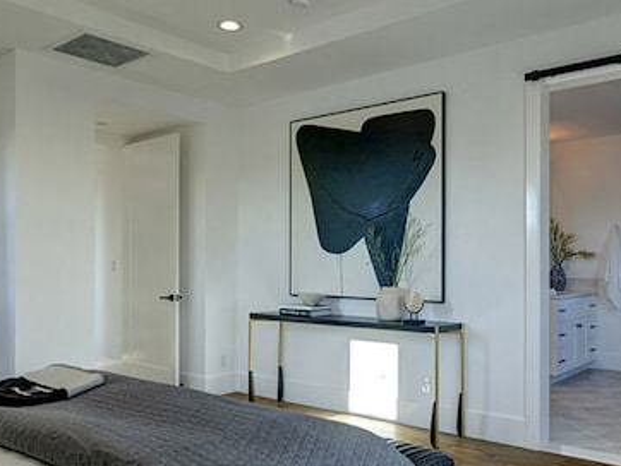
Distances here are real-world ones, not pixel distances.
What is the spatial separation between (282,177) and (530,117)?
87.9 inches

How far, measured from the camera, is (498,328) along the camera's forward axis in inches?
152

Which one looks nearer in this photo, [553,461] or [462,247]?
[553,461]

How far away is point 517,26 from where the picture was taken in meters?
3.68

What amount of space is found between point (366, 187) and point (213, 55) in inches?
58.1

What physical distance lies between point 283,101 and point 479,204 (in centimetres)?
211

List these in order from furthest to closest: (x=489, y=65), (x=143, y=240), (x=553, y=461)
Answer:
(x=143, y=240)
(x=489, y=65)
(x=553, y=461)

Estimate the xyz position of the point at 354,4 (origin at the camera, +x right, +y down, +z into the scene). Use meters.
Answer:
(0.28, -1.37, 3.78)

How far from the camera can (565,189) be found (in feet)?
23.2

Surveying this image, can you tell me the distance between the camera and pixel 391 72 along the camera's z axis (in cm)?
455

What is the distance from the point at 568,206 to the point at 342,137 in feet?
11.9

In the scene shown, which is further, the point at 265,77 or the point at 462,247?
the point at 265,77

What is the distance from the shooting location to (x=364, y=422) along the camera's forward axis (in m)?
4.32

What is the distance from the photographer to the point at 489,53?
158 inches

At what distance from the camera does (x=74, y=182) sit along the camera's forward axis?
4.45m

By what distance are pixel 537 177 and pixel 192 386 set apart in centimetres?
347

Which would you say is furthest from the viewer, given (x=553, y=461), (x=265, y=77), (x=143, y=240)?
(x=143, y=240)

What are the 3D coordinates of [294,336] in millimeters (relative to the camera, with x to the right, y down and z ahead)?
(-131, 889, 5096)

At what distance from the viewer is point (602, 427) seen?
13.4 feet

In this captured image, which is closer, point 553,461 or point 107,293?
point 553,461

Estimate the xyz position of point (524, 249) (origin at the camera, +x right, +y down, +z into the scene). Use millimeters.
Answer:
(1365, 105, 3752)

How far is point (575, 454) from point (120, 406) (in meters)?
2.77

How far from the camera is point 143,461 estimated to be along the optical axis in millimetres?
1444
